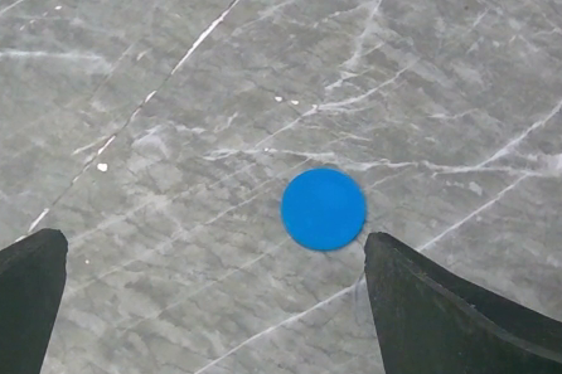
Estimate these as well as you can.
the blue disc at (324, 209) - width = 5.0 centimeters
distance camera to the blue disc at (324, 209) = 32.7 centimeters
